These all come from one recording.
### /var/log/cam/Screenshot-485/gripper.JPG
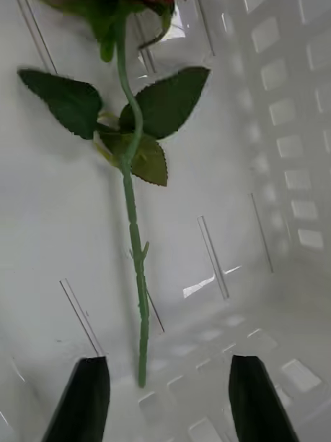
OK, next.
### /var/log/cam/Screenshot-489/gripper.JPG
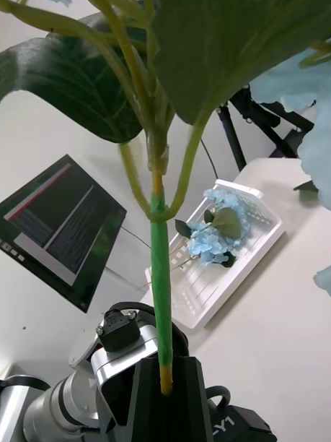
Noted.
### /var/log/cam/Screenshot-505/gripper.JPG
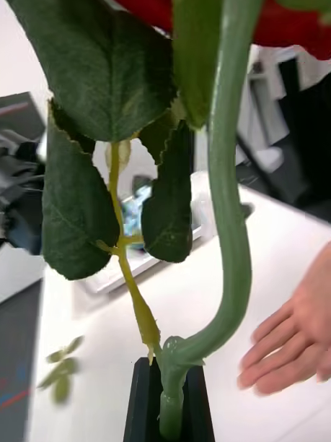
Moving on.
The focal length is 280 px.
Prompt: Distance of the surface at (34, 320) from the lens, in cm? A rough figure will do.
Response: Roughly 227 cm

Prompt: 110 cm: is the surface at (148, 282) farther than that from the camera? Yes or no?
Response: No

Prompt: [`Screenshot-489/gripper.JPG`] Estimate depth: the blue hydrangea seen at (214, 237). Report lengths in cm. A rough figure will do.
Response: Roughly 74 cm

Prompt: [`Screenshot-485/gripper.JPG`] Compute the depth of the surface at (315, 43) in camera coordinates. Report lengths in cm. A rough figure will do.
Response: Roughly 16 cm

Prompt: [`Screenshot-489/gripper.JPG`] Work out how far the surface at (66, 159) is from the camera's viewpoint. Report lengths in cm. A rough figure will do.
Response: Roughly 231 cm

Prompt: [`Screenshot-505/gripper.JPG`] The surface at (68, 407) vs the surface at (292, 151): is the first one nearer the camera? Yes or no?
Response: Yes

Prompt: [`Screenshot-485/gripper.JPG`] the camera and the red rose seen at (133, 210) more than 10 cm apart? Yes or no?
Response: Yes

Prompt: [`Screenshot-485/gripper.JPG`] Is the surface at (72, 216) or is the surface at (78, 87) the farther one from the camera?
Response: The surface at (72, 216)

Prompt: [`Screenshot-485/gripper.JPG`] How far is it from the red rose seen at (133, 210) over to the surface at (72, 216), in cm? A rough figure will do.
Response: Roughly 4 cm

